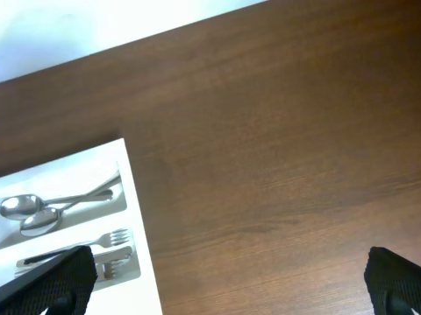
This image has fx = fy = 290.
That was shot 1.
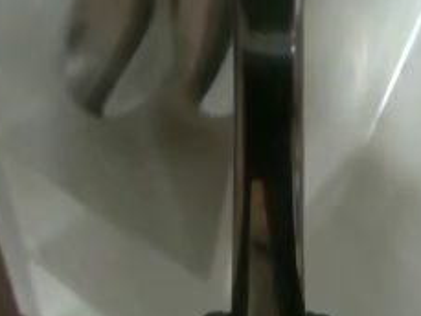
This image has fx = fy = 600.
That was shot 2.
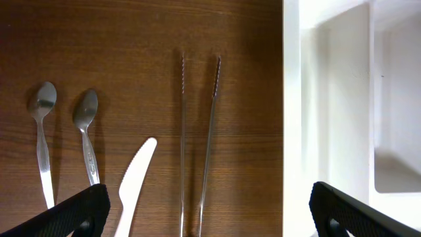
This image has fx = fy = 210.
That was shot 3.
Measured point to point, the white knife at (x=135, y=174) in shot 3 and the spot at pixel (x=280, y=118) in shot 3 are 0.179 metres apart.
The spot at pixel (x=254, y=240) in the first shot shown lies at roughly 0.448 metres from the camera.
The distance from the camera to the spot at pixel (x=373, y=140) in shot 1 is 0.456 metres.
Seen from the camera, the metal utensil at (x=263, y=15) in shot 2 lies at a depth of 0.081 metres.
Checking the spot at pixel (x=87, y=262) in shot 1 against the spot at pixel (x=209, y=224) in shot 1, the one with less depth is the spot at pixel (x=87, y=262) in shot 1.
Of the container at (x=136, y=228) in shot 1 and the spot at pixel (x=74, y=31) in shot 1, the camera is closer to the container at (x=136, y=228) in shot 1.
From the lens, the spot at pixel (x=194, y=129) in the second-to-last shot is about 0.193 metres away.
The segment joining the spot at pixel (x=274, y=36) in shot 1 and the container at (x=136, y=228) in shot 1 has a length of 0.419 metres.
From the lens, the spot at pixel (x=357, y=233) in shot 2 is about 0.182 metres away.
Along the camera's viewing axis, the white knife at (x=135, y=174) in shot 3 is 0.238 metres out.
